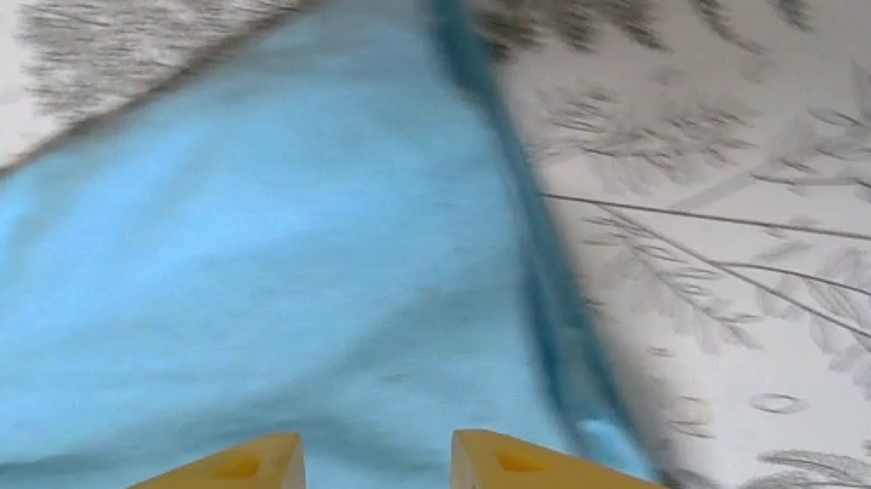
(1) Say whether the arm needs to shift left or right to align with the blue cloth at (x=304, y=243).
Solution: Left
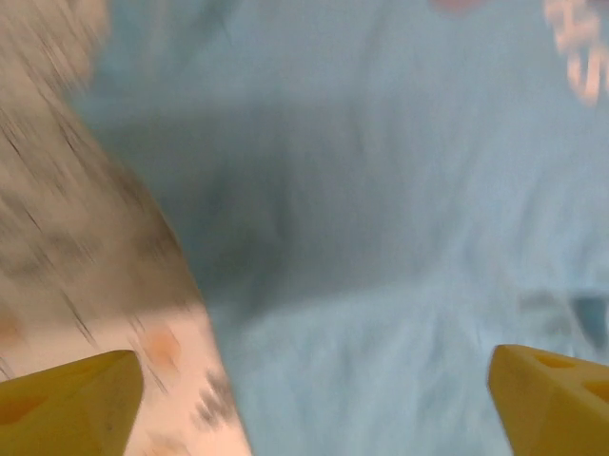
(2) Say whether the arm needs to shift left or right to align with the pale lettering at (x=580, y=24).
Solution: Right
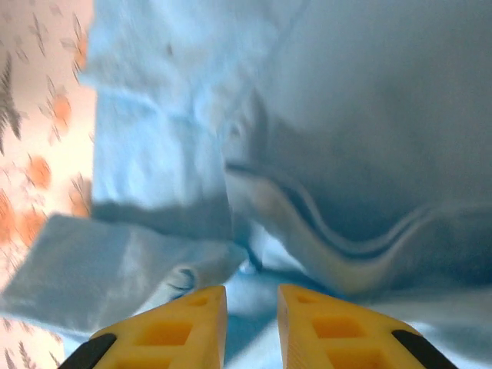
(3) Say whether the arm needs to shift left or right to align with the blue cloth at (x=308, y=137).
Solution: Right
